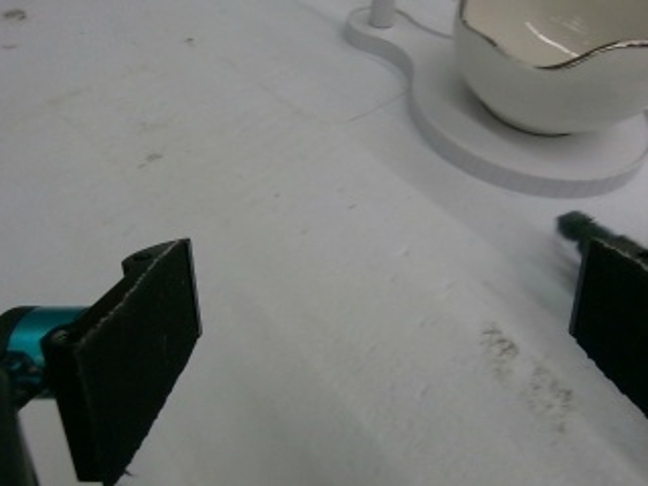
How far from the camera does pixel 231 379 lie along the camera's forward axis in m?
0.187

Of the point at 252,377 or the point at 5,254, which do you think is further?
the point at 5,254

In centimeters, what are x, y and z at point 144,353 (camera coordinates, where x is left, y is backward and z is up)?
(3.1, -7.7, -1.9)

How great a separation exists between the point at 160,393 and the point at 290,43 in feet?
1.125

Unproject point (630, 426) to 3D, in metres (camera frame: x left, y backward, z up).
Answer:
(-0.129, -0.180, -0.077)

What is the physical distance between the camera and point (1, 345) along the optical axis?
72 millimetres

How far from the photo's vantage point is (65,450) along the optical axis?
0.169 metres

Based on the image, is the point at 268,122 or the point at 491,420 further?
the point at 268,122

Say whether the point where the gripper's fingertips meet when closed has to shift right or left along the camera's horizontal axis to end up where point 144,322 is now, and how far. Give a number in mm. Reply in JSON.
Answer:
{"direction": "left", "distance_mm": 44}

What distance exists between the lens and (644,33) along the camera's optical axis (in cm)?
26.3

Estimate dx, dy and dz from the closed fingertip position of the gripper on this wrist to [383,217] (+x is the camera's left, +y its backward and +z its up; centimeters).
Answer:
(-2.2, -13.8, 2.1)

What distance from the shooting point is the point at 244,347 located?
0.197 metres

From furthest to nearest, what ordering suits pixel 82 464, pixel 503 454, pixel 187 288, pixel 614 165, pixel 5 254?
pixel 614 165 > pixel 5 254 > pixel 503 454 > pixel 187 288 > pixel 82 464

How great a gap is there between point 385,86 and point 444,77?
0.043m

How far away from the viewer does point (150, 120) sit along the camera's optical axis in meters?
0.295

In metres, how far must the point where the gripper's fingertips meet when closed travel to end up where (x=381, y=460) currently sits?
0.097

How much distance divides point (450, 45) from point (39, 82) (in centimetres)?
31.1

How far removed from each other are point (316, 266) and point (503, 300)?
0.095 meters

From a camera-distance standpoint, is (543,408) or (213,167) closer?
(543,408)

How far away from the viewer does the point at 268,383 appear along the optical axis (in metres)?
0.187

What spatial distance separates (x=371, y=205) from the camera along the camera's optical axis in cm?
25.5

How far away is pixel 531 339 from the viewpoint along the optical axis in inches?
8.04

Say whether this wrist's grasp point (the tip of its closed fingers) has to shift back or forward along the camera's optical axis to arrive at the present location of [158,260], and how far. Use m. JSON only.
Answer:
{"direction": "back", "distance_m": 0.029}

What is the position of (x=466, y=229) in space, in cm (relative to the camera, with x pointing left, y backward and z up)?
(-8.1, -24.6, 0.7)

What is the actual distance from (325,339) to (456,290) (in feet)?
0.236

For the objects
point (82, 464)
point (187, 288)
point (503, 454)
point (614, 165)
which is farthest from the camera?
point (614, 165)
